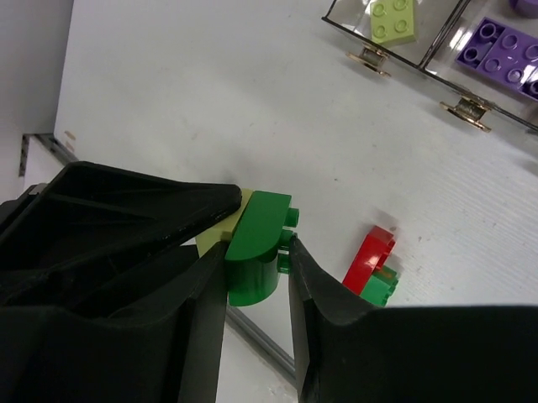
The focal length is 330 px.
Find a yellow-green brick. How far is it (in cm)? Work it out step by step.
Location: (221, 231)
Opposite edges: (198, 254), (248, 202)
Size in the image = sqrt((248 - 198)^2 + (254 - 202)^2) = 72 px
Actual size ≈ 3.4 cm
Depth = focal length * actual size / size in the image = 330 * 3.4 / 72 = 15.6 cm
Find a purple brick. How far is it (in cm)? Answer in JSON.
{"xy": [499, 52], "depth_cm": 22.5}
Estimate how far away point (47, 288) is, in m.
0.112
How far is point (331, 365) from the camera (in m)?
0.053
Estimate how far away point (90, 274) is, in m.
0.121
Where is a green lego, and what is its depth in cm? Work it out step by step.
Location: (391, 16)
Opposite edges: (371, 23), (414, 22)
Size in the image = sqrt((414 - 371)^2 + (23 - 22)^2) = 43 px
Actual size ≈ 3.2 cm
Depth = focal length * actual size / size in the image = 330 * 3.2 / 43 = 24.6 cm
